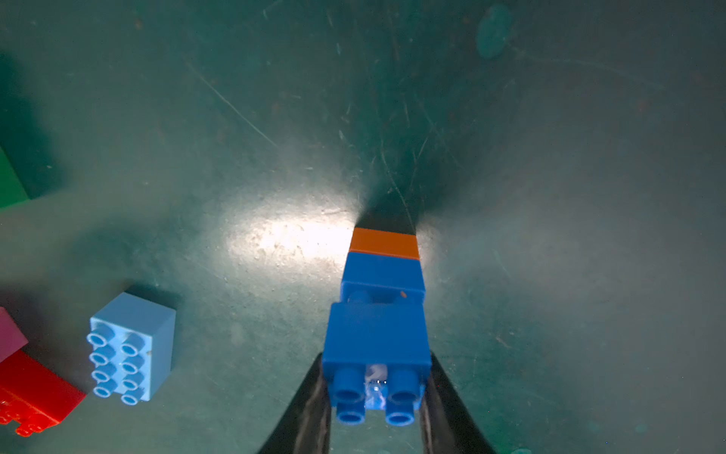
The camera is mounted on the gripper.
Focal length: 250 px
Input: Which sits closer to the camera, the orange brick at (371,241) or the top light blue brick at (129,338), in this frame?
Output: orange brick
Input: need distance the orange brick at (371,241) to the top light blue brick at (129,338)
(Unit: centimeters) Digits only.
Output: 15.0
